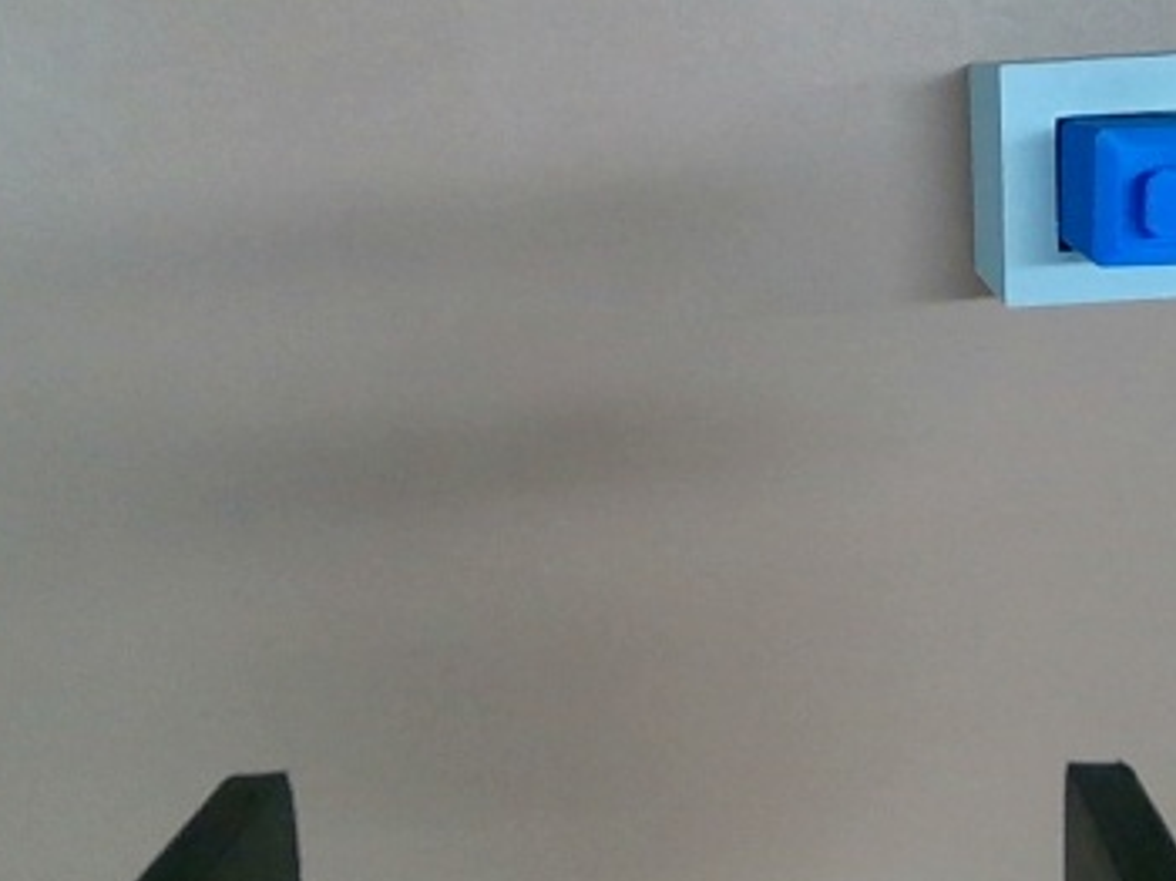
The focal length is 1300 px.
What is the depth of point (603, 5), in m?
0.541
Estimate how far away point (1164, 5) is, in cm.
54.0
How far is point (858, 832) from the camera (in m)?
0.617
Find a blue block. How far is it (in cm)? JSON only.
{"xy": [1144, 179], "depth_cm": 41.7}
